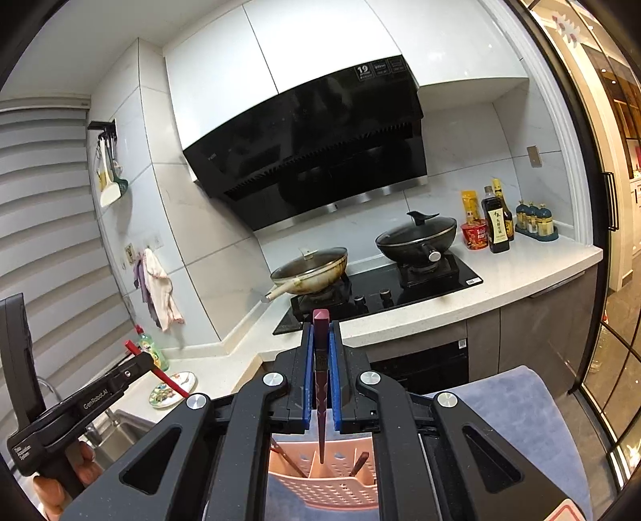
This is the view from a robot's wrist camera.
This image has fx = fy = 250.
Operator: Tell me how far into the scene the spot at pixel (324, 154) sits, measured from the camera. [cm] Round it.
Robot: The spot at pixel (324, 154) sits about 90 centimeters away.
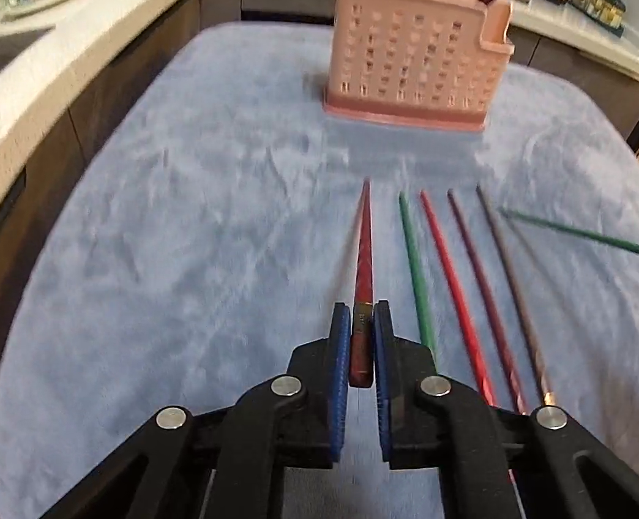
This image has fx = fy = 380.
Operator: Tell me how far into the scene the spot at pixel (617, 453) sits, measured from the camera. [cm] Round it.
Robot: The spot at pixel (617, 453) sits about 18 centimeters away.
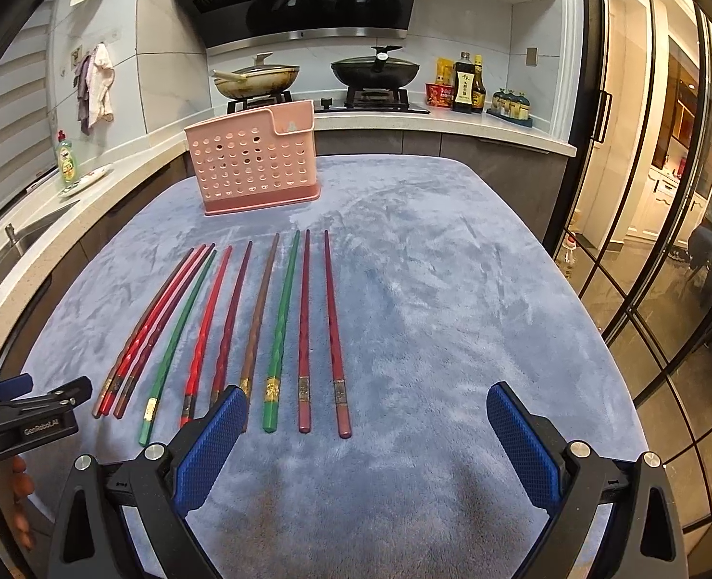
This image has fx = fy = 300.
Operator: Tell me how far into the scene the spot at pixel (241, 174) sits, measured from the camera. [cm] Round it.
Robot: The spot at pixel (241, 174) sits about 38 centimeters away.
